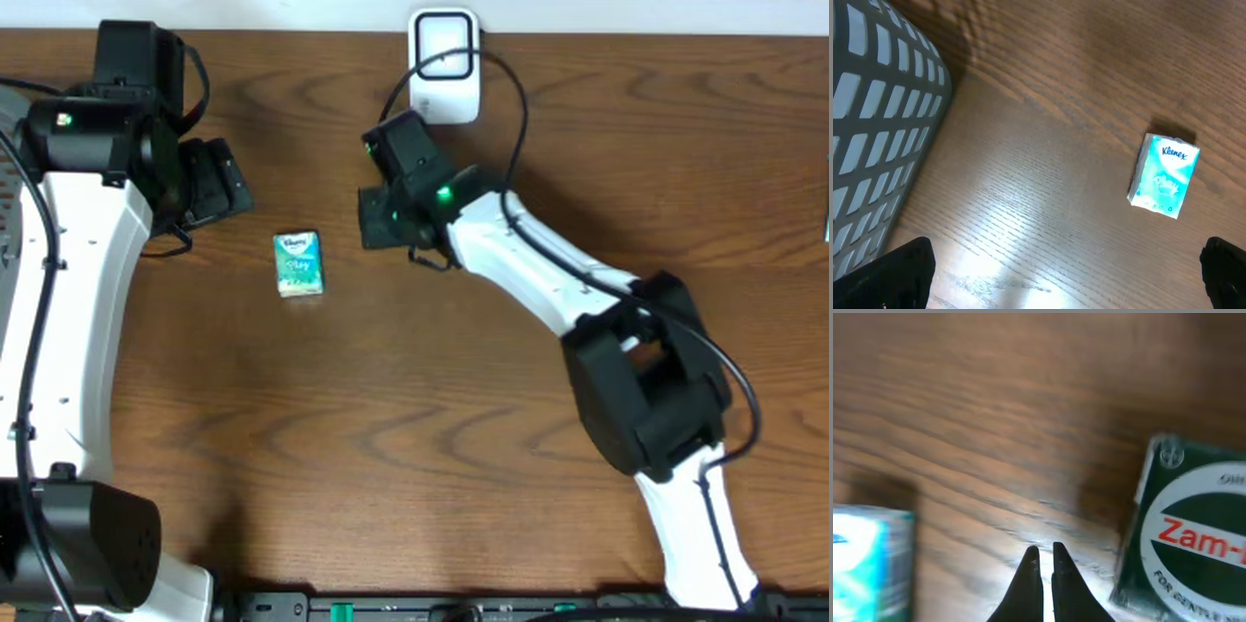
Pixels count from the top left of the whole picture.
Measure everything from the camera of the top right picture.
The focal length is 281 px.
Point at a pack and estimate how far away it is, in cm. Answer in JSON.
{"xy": [1164, 174], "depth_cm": 27.4}
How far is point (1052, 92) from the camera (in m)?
0.303
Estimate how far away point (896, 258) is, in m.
0.080
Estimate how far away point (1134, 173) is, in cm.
30.4
